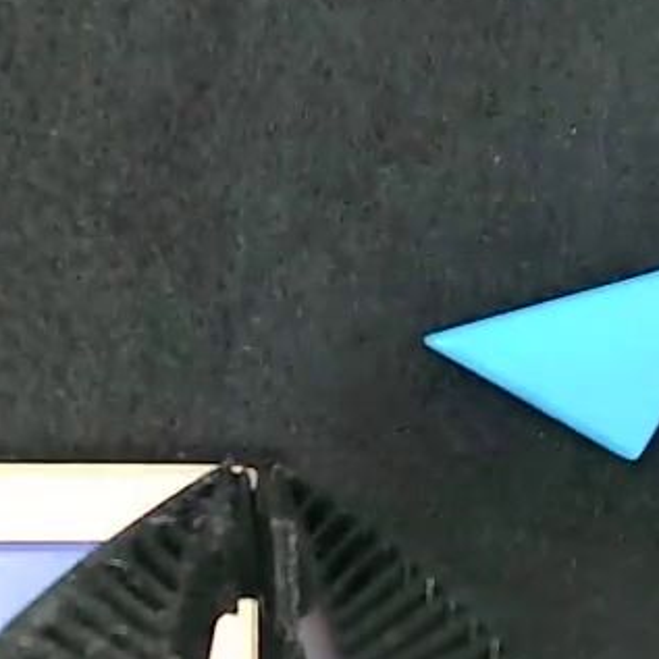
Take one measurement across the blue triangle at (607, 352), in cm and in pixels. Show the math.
Actual size ≈ 2.6 cm
Edge pixels: (589, 289), (637, 459)
Size in pixels = sqrt((637 - 589)^2 + (459 - 289)^2) = 177 px
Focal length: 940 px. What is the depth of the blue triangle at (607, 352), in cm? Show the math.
Distance from the camera = focal length * actual size / size in pixels = 940 * 2.6 / 177 = 13.8 cm
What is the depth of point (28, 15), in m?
0.137
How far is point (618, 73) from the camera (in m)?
0.136
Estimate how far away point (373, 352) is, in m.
0.142
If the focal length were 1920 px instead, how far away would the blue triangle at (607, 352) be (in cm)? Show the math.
Distance from the camera = focal length * actual size / size in pixels = 1920 * 2.6 / 177 = 28.2 cm
